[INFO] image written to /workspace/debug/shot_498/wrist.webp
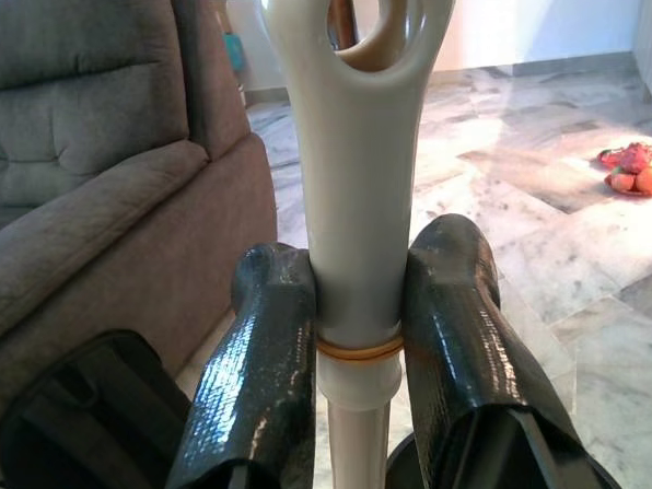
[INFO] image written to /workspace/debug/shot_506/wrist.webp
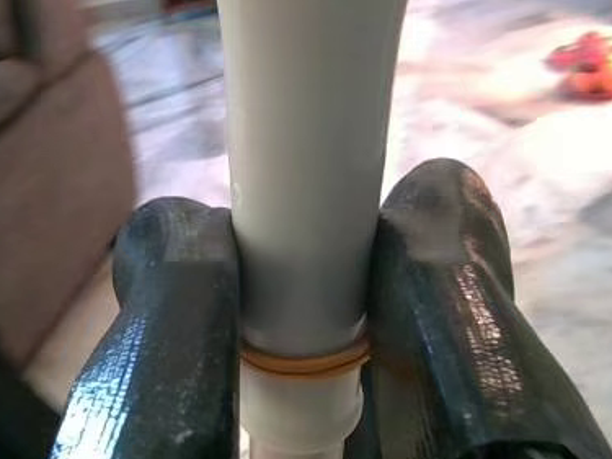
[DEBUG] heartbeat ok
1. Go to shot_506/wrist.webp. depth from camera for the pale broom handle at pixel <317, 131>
about 7.7 centimeters
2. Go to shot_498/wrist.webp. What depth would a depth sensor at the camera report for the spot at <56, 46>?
about 92.7 centimeters
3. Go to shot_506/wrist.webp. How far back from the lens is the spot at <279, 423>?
about 10.7 centimeters
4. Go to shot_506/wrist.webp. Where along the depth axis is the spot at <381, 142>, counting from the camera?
about 8.6 centimeters
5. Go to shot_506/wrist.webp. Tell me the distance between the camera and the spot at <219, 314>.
about 7.2 centimeters
